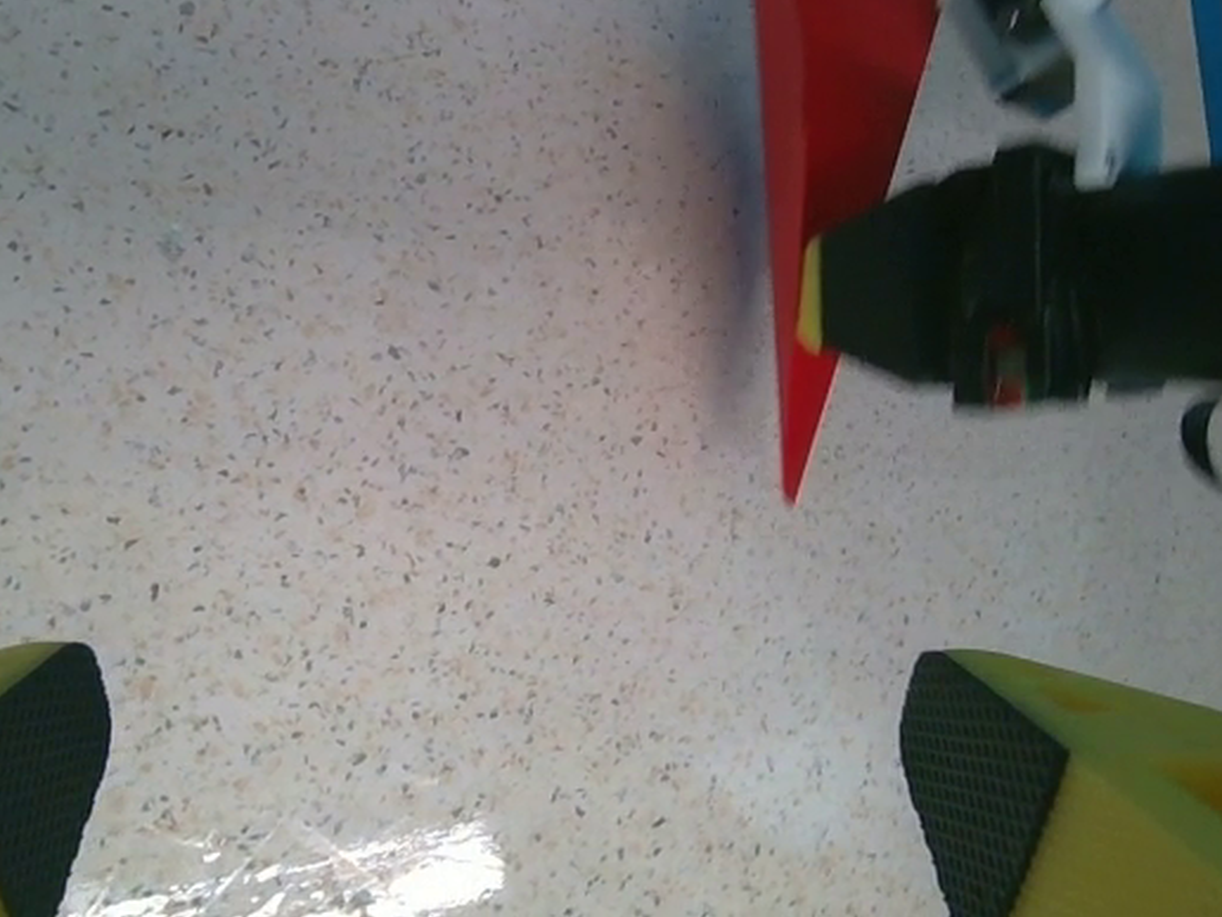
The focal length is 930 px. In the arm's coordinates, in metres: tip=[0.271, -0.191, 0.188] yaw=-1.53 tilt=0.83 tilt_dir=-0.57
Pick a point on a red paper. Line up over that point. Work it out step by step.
Red paper: at (846, 1)
Where the gripper would land: (150, 581)
Error right in the picture ≈ 0.209 m
Error up in the picture ≈ 0.200 m
Picture right, in the arm's axes = (cos(yaw), sin(yaw)) = (cos(-1.53), sin(-1.53)) = (0.041, -0.999)
Picture up, in the arm's axes = (-sin(yaw), cos(yaw)) = (0.999, 0.041)
Move = error right × picture right + error up × picture up = 0.209 × (0.041, -0.999) + 0.200 × (0.999, 0.041) = (0.208, -0.201) m
New position = tip + move = (0.271, -0.191) + (0.208, -0.201) = (0.479, -0.392) m
Distance to move = √(0.208² + (-0.201)²) = 0.289 m
Already lined up (within 0.02 m)? 0.289 ≥ 0.02, so no
